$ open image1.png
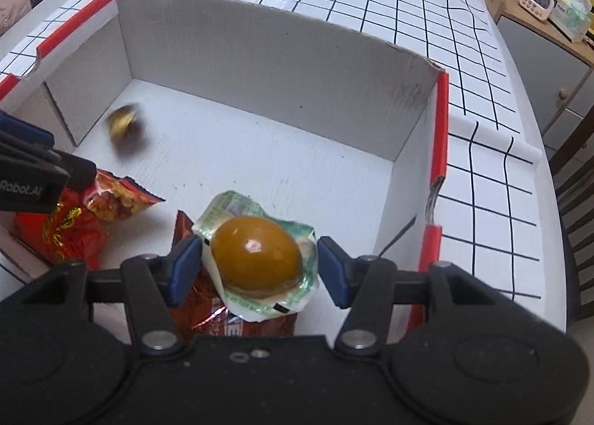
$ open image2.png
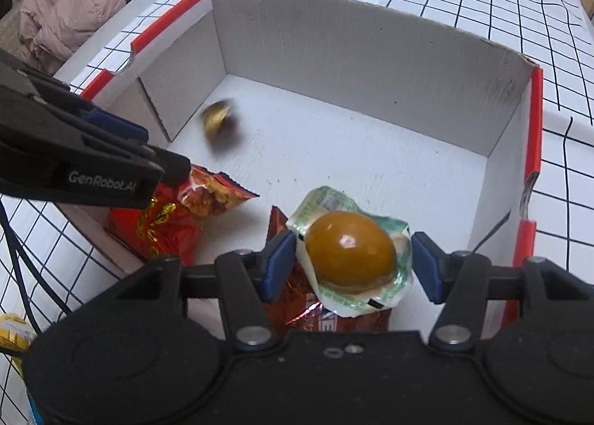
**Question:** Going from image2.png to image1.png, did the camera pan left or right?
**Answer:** right

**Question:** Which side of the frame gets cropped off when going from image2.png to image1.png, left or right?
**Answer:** left

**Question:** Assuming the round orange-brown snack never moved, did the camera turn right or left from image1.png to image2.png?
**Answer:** left

